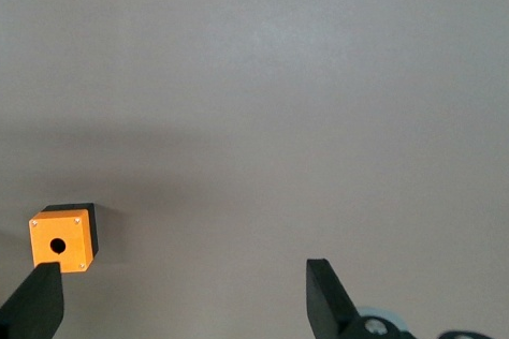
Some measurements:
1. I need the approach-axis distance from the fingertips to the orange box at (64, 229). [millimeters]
385
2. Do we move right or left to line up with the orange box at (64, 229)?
left
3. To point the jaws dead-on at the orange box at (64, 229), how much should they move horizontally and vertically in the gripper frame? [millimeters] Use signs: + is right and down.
-184, 139
